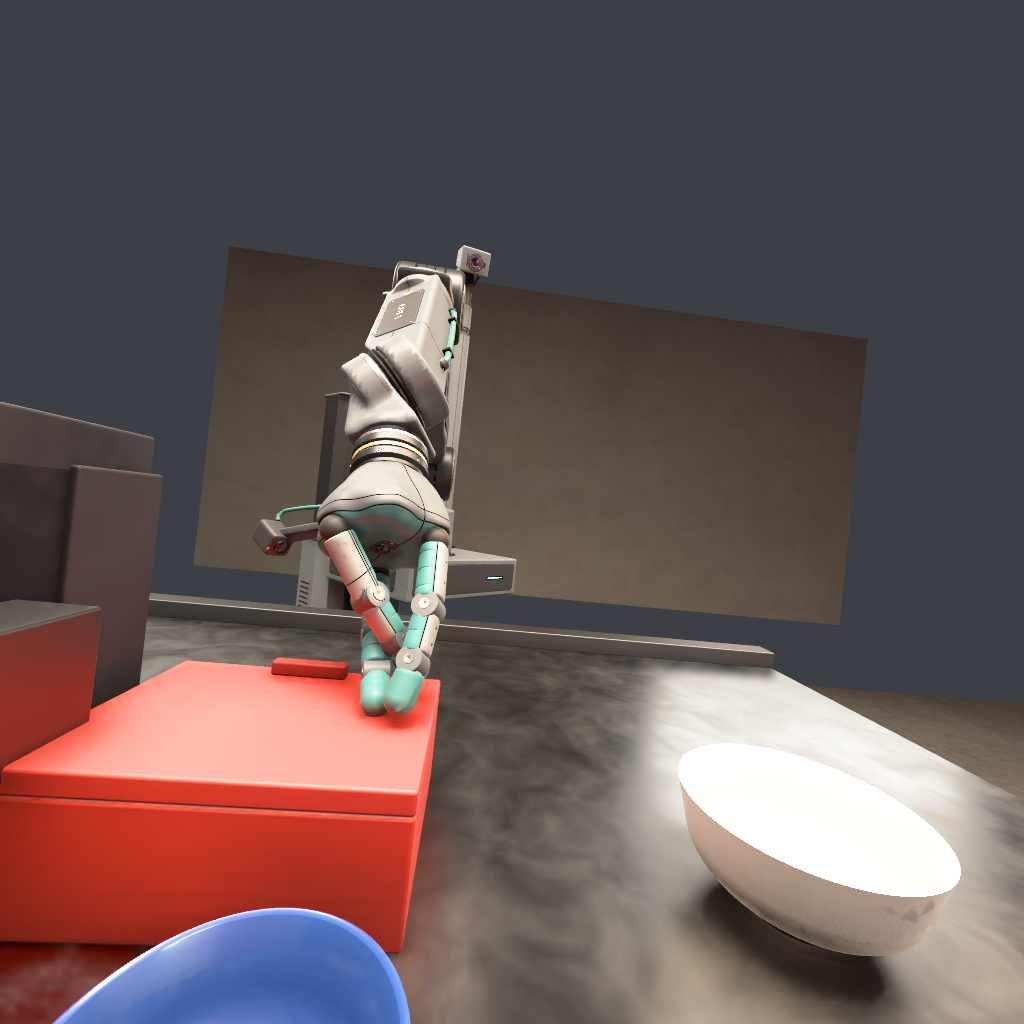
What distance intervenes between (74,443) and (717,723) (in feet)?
1.916

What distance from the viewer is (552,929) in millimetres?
227

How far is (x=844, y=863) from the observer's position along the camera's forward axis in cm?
27.6

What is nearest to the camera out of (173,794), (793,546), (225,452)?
(173,794)

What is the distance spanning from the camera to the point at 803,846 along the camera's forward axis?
0.291 meters

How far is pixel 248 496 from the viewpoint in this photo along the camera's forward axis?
6.139m

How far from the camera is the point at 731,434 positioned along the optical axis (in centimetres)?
667.5

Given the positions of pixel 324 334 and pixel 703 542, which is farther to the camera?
pixel 703 542

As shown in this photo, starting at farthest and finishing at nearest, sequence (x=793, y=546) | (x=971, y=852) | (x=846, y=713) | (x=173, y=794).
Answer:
(x=793, y=546), (x=846, y=713), (x=971, y=852), (x=173, y=794)

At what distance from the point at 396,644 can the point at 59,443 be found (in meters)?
0.210

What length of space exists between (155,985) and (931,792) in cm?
54.3

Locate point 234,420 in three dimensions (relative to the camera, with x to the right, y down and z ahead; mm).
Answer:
(-3638, -1200, 6127)

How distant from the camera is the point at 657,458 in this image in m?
6.587

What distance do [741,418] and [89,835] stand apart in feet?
24.617

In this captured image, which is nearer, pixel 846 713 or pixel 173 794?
pixel 173 794

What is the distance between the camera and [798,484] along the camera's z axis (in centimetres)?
675.6

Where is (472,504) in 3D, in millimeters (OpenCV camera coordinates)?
(-539, -102, 6376)

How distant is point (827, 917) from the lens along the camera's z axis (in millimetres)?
206

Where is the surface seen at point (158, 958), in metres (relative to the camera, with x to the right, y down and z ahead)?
(-0.114, 0.144, 0.151)

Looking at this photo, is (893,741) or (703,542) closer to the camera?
(893,741)

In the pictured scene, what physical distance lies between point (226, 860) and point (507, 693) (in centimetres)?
34.8

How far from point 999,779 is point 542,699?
3284 millimetres

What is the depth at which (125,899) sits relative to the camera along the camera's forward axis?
196mm
